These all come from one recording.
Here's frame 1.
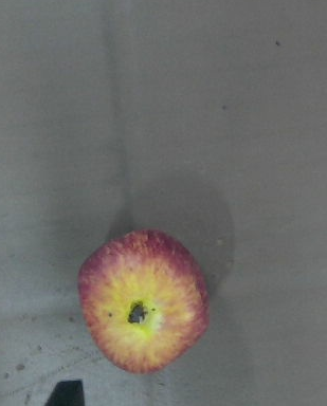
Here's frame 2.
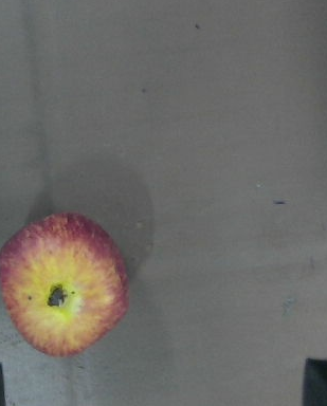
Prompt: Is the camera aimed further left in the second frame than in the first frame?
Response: No.

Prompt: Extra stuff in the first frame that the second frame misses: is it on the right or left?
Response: Left.

